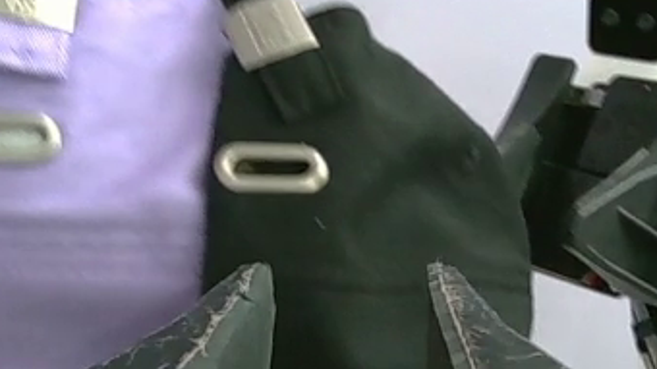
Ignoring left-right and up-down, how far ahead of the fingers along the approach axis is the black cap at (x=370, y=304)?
Ignoring sideways offset, the black cap at (x=370, y=304) is ahead of the fingertips along the approach axis by 0.008 m.
